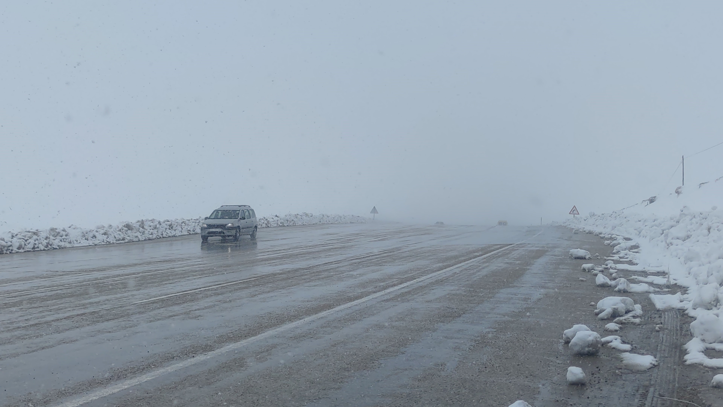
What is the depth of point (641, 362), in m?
5.812
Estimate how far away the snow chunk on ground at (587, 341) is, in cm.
614.1
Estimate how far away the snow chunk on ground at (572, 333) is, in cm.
664.1
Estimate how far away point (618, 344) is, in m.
6.535
